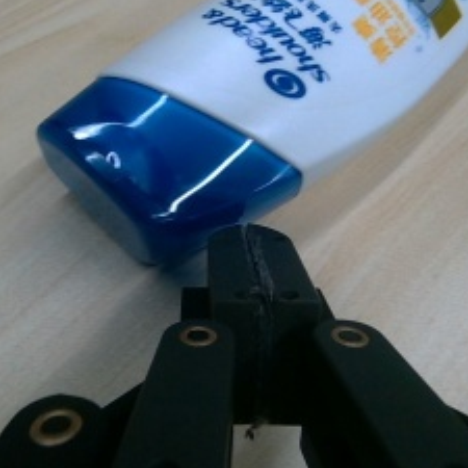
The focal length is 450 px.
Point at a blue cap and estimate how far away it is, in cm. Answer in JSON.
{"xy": [173, 177], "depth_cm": 10.1}
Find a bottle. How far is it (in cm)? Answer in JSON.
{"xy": [258, 92], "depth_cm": 10.8}
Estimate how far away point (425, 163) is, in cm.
13.9
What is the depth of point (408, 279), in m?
0.124
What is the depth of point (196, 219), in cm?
9.9
